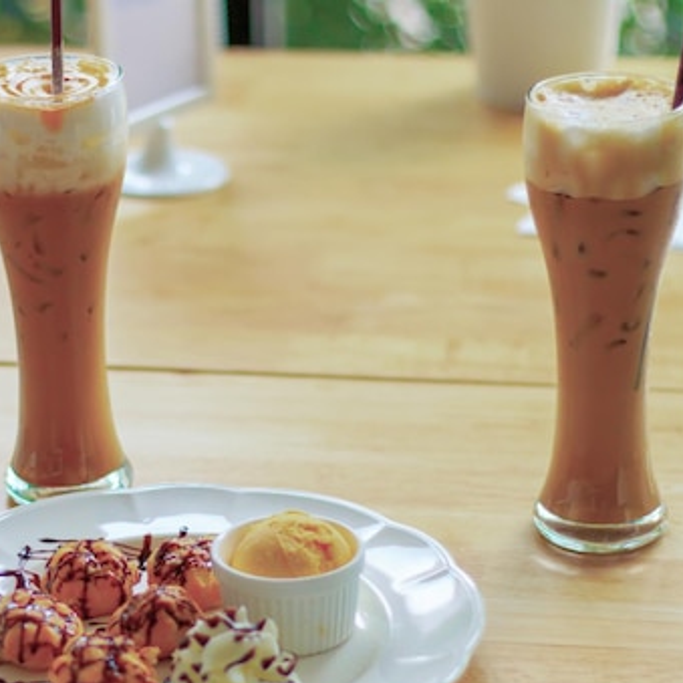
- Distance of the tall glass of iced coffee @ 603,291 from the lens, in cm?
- 119.9 centimetres
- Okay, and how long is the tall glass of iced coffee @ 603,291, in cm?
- 21.5 centimetres
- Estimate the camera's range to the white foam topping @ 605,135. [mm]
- 1163 millimetres
